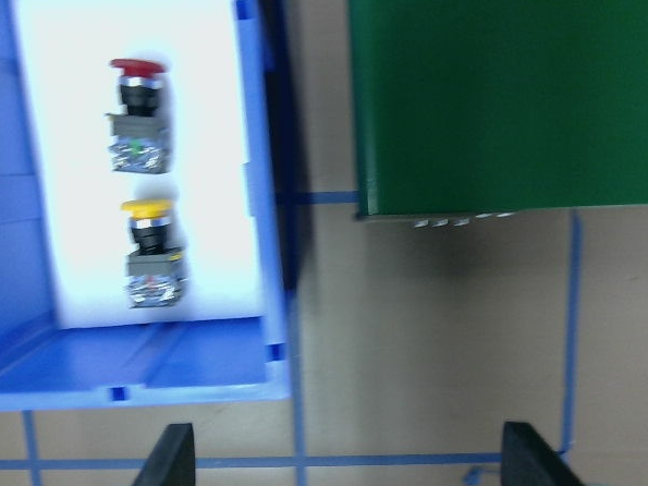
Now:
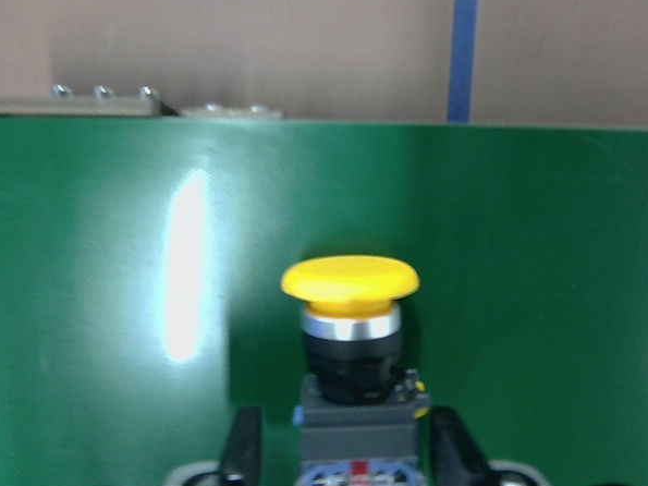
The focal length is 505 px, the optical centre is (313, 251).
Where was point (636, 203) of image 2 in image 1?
out of view
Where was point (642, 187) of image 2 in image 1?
out of view
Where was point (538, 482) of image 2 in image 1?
on the gripper
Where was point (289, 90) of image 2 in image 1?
out of view
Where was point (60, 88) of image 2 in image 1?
out of view
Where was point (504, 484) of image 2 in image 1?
on the gripper
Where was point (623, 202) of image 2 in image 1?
out of view
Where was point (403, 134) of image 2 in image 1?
out of view
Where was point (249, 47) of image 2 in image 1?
out of view
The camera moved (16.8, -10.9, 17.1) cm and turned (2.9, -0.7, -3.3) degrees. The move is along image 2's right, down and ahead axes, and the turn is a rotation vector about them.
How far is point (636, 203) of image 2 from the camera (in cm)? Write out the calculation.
Match in image 1: out of view, so can't triangulate
Depth ≈ 16.5 cm
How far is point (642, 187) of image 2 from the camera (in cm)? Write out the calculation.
Match in image 1: out of view, so can't triangulate
Depth ≈ 16.4 cm
